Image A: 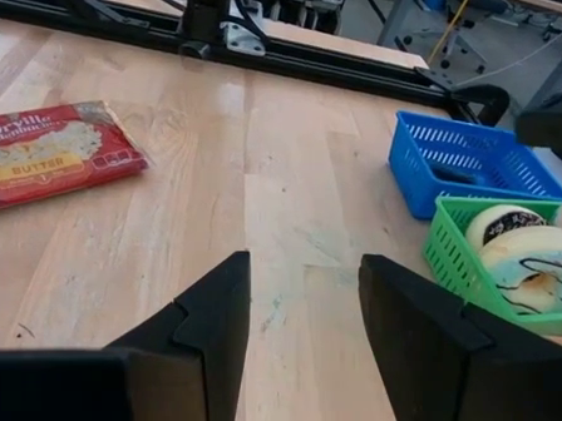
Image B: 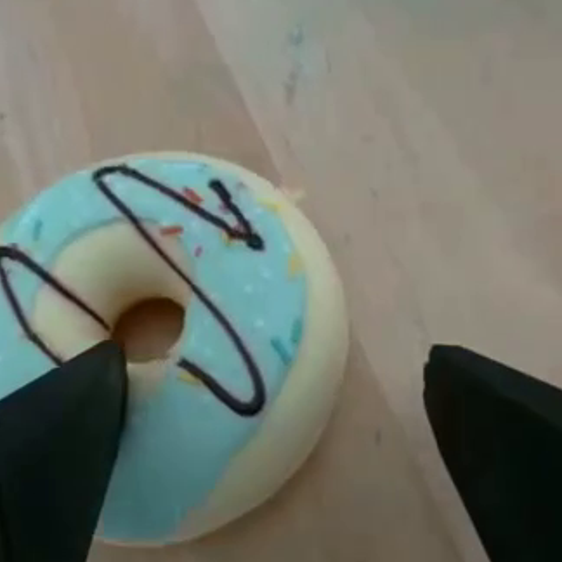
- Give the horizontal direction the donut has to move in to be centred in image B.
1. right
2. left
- 1
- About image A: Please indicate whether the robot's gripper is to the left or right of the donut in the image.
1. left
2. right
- 1
